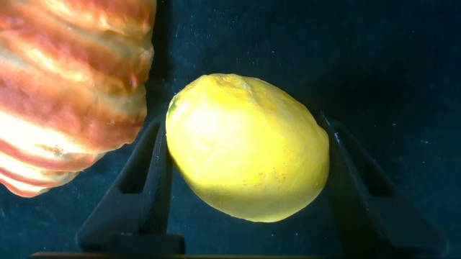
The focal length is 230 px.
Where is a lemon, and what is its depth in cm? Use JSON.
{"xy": [248, 155], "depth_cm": 8.6}
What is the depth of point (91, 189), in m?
0.17
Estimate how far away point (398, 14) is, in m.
0.11
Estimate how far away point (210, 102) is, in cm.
8.8
